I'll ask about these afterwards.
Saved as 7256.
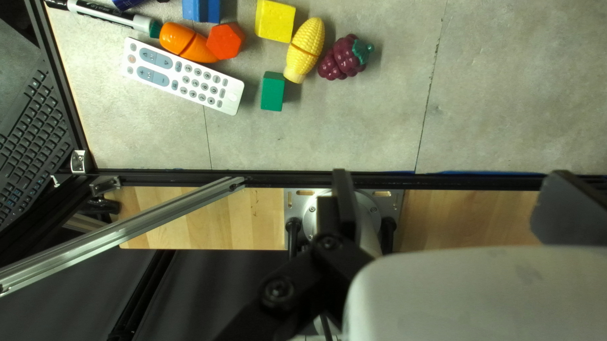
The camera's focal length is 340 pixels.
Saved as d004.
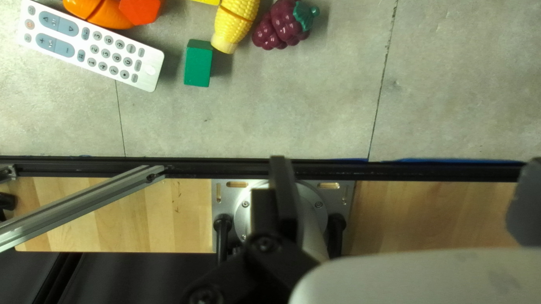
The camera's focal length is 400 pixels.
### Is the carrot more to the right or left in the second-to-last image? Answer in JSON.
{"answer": "left"}

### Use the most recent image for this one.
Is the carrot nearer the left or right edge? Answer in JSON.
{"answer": "left"}

